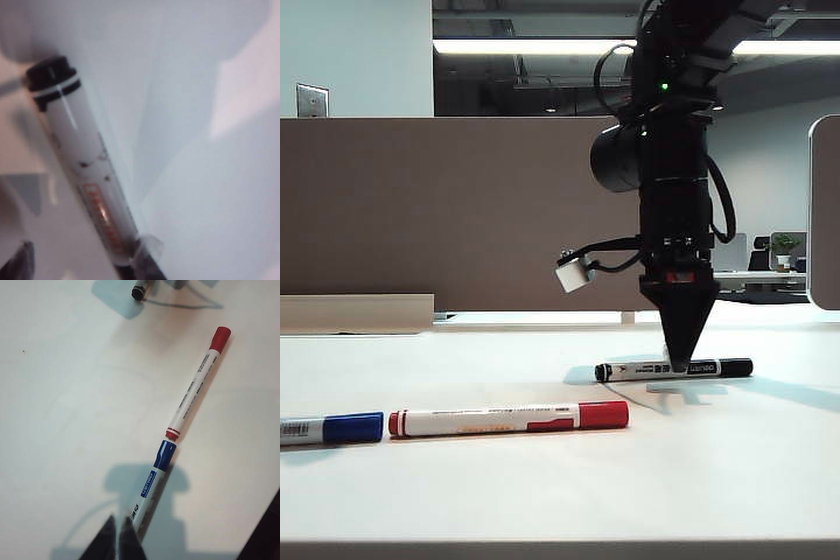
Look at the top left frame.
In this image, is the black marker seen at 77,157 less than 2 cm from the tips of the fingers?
no
